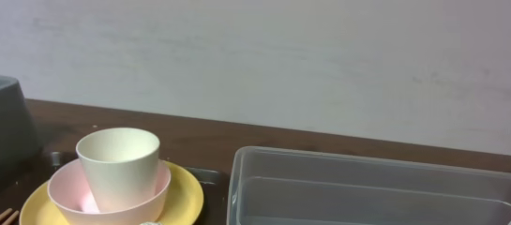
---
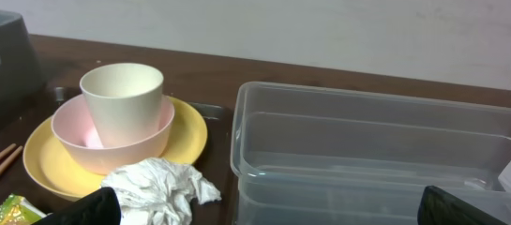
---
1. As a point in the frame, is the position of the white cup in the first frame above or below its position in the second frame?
below
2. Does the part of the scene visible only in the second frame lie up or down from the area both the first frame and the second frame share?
down
